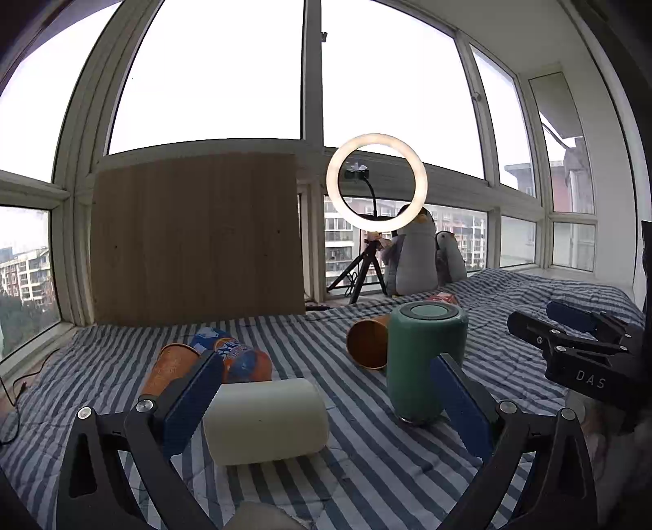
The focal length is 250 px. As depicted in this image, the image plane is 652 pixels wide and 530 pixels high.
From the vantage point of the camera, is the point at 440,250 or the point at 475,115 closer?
the point at 440,250

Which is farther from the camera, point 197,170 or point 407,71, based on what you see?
point 407,71

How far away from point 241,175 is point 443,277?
2.323 feet

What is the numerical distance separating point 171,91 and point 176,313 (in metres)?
0.64

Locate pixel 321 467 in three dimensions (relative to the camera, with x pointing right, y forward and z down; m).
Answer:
(-0.005, 0.172, 0.163)

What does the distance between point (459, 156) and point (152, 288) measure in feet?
4.03

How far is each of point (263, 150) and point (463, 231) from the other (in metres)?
0.88

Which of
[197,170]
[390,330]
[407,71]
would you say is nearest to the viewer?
[390,330]

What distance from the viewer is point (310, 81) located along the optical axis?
0.60 meters

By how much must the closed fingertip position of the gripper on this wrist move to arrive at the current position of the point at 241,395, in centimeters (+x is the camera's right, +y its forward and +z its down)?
(-6.8, 4.5, 5.8)

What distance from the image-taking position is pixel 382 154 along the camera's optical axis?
27.88 inches

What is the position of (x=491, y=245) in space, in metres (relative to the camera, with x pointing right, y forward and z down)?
(0.806, 1.042, -0.161)

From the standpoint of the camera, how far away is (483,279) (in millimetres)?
738

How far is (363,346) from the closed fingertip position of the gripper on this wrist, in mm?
254

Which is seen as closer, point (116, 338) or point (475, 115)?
point (116, 338)

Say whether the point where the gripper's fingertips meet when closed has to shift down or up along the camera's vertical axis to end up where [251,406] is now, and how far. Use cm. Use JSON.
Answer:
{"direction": "down", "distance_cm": 6.3}

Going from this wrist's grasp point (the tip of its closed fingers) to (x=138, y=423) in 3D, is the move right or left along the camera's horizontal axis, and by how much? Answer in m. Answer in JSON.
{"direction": "left", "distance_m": 0.058}

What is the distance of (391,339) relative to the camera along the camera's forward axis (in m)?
0.22

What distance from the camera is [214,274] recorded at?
0.54 m

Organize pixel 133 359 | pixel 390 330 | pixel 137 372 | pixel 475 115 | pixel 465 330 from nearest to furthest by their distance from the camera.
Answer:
pixel 465 330
pixel 390 330
pixel 137 372
pixel 133 359
pixel 475 115

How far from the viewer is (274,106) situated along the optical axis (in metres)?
0.60

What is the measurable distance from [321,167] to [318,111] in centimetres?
19.2

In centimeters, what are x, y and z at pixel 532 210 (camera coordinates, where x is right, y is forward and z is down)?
(127.6, 113.7, -42.0)

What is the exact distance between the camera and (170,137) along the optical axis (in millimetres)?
511

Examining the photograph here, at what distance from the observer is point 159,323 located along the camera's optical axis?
1.601ft

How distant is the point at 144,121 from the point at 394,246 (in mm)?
859

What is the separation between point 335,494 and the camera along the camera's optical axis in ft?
0.47
